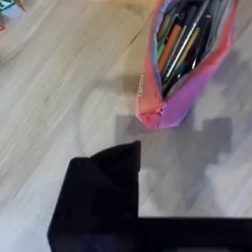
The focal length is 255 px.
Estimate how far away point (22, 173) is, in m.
0.435
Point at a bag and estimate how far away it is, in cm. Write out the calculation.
Location: (181, 84)
Opposite edges: (146, 55), (217, 68)
Size in pixels = sqrt((217 - 146)^2 + (68 - 55)^2) = 72 px
Actual size ≈ 10.1 cm
Distance from the camera = focal length * actual size / size in pixels = 255 * 10.1 / 72 = 35.8 cm
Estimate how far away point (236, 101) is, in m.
0.423
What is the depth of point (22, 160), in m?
0.434
